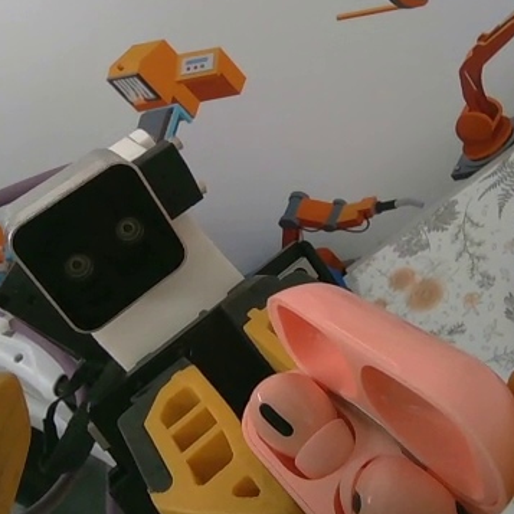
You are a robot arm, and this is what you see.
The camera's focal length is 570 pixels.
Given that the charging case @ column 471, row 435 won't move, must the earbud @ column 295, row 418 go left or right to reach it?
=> right
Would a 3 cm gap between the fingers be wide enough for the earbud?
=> yes
